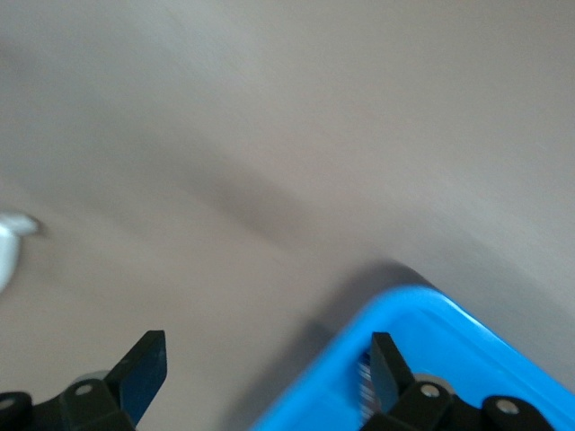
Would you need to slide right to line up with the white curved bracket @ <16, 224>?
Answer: no
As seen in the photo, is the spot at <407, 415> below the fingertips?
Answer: yes
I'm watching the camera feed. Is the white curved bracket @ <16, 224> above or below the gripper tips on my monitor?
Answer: above
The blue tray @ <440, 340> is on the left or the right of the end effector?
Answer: right
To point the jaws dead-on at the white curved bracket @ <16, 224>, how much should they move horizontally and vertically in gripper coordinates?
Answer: left: 19.2 centimeters; up: 5.0 centimeters
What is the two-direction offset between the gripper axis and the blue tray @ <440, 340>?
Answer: right: 12.4 centimeters; down: 3.8 centimeters
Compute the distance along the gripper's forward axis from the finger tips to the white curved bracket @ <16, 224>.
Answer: about 9.5 centimeters
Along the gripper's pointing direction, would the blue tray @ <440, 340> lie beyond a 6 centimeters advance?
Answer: yes
